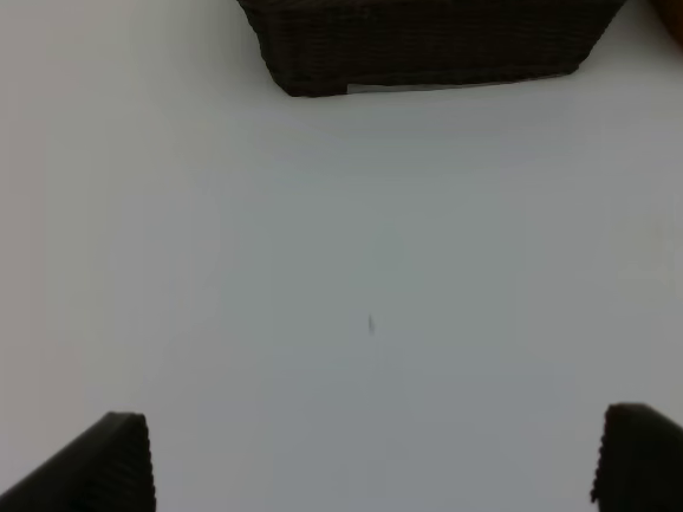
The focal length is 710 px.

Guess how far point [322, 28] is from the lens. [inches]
18.4 in.
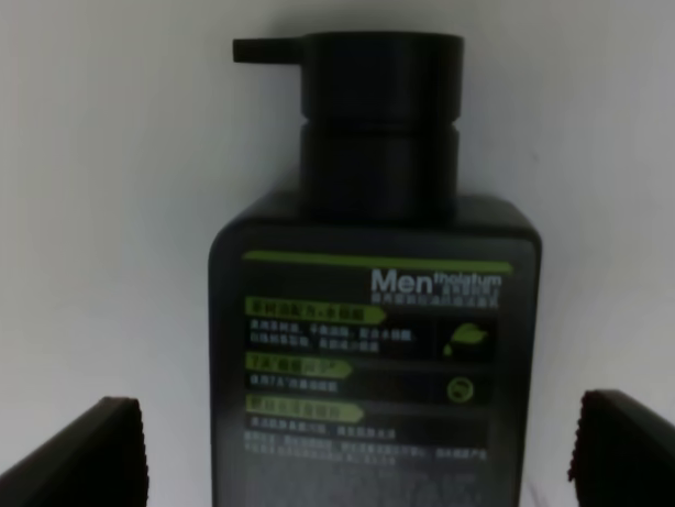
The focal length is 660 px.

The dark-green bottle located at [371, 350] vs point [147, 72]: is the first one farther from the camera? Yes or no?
No.
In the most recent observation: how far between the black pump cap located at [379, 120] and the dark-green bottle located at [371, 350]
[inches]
1.7 in.
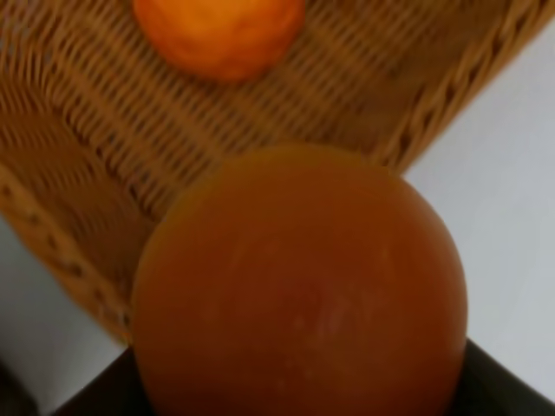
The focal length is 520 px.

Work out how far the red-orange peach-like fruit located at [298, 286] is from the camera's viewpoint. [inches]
3.2 in.
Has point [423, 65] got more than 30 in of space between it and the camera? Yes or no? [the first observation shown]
No.
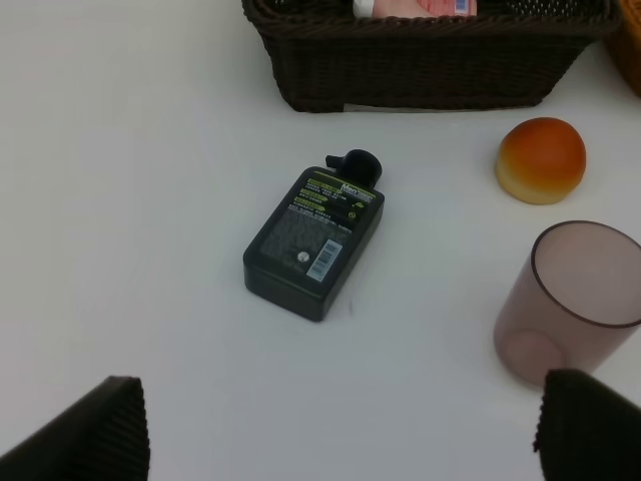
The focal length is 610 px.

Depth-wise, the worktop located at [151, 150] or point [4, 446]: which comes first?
Point [4, 446].
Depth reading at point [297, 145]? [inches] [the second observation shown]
6.1 in.
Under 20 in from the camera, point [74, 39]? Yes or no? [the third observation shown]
Yes.
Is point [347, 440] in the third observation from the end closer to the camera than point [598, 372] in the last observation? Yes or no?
Yes.
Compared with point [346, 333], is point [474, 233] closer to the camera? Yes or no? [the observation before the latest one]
No.
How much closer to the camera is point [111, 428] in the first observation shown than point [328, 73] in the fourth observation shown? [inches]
14.8 in.
